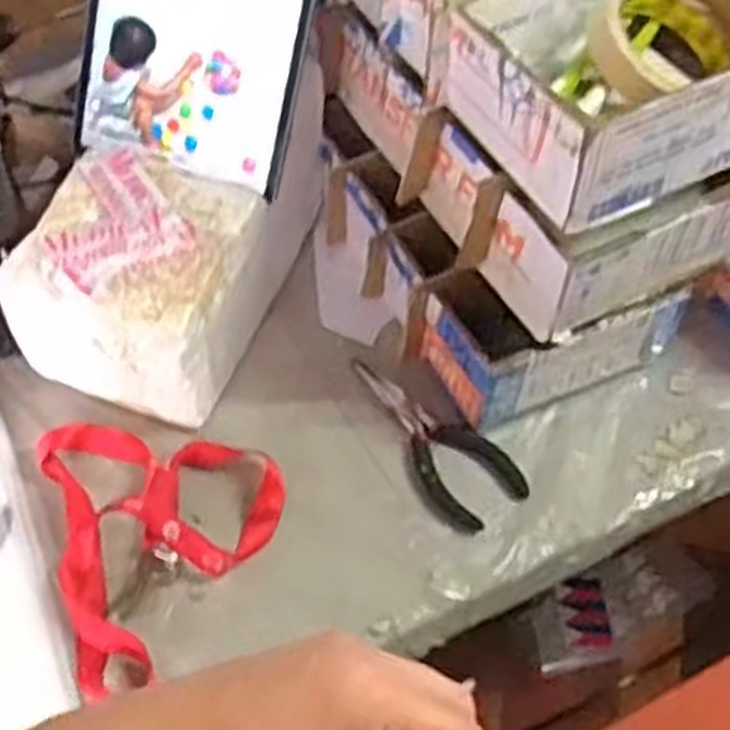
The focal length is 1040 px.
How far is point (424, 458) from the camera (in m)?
0.698
